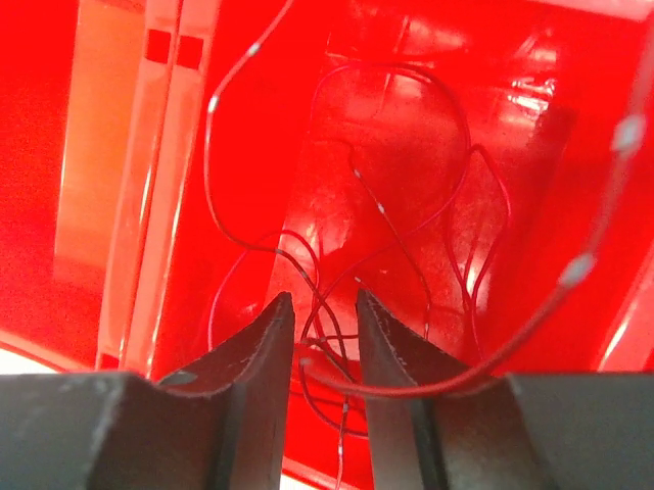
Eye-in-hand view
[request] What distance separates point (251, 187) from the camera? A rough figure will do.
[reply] 133 mm
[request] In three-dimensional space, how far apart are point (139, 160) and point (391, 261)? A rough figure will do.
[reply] 101 mm
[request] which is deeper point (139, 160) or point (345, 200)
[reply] point (345, 200)
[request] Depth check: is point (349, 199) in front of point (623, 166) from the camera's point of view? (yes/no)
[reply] no
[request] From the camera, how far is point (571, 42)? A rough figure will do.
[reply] 132 mm
